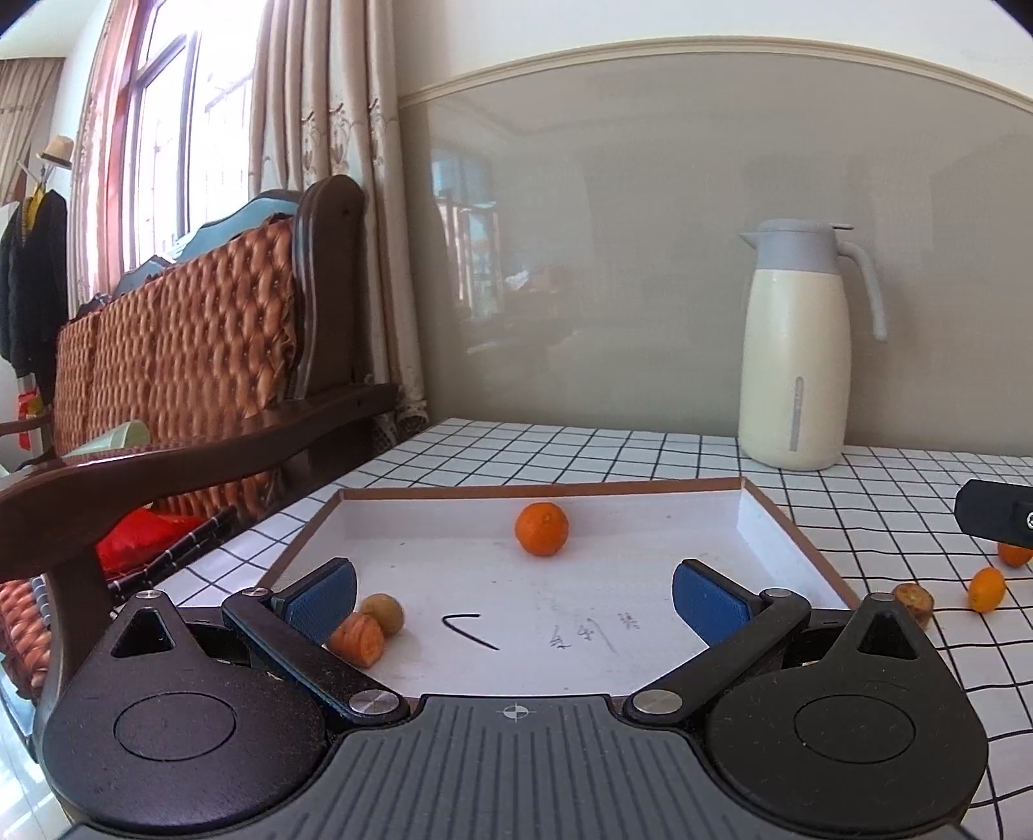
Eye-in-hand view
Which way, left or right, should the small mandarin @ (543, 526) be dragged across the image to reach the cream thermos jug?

right

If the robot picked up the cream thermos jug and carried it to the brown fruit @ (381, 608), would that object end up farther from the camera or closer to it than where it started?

closer

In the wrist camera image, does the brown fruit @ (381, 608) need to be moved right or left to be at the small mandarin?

right

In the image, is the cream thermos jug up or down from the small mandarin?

up

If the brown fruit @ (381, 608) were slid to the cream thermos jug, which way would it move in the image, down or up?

up

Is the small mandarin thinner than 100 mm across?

yes

